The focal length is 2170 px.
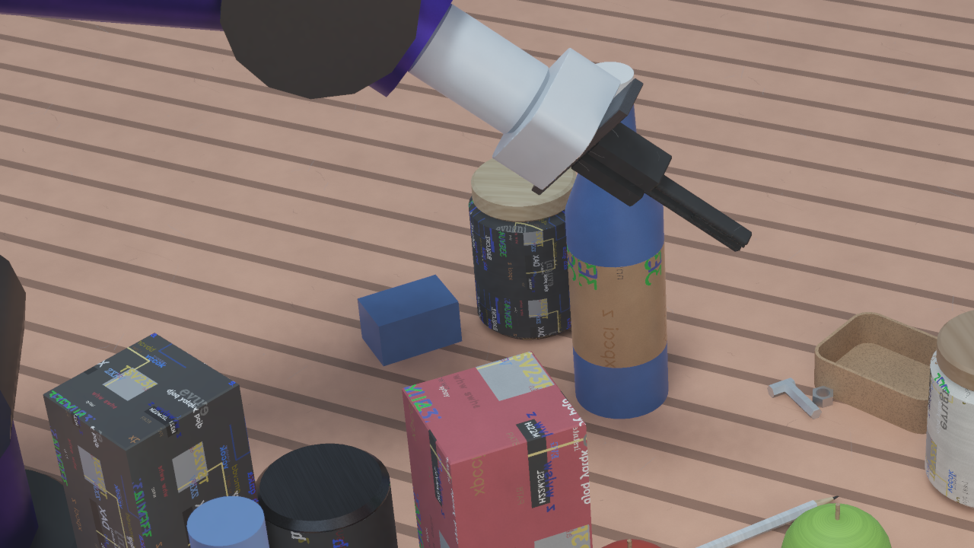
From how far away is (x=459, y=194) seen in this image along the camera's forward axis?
63.54 inches

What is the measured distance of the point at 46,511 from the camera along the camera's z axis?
1278 millimetres

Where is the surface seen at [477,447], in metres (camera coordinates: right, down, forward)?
(-0.005, 0.083, 1.029)

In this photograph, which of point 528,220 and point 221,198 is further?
point 221,198

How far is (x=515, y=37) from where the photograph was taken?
1820mm

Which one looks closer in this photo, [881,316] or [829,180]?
[881,316]

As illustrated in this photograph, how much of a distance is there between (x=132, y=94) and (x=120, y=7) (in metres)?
0.682

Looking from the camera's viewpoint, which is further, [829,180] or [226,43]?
[226,43]

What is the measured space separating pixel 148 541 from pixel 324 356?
38.7 centimetres

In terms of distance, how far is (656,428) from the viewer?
136.1cm

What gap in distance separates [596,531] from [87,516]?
31.9 cm

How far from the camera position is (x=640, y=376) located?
1.356 meters

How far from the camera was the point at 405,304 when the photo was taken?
143.9cm

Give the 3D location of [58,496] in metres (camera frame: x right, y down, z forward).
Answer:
(-0.255, 0.132, 1.288)

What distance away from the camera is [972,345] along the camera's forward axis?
124.2 cm

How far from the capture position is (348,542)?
1142 mm

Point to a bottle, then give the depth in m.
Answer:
(617, 294), 1.319 m

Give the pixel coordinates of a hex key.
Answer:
[795,396]

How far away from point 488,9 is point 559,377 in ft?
1.788
